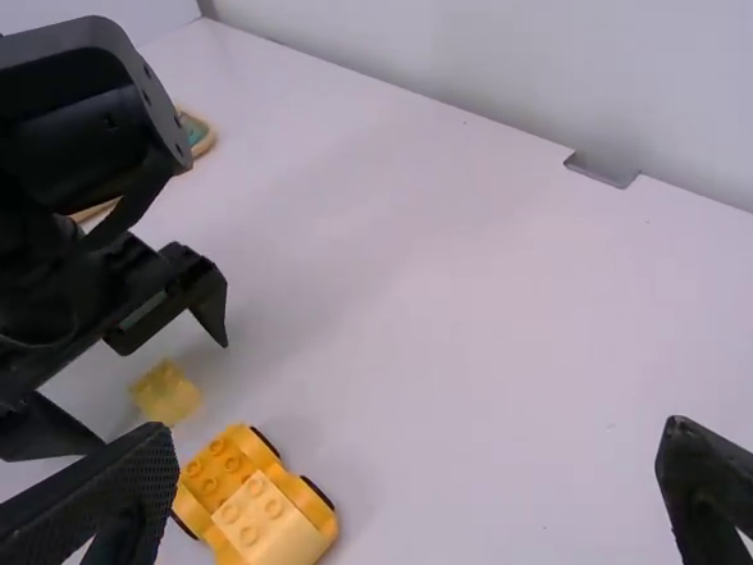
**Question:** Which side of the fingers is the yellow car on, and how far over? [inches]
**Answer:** Left by 3.0 in

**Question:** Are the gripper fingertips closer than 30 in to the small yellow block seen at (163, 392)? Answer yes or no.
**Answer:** Yes

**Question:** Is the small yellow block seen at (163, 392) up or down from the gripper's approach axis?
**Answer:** Down

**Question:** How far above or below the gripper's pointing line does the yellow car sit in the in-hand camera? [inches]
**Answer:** Down by 5.9 in

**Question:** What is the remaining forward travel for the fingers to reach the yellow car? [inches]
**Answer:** 4.0 in

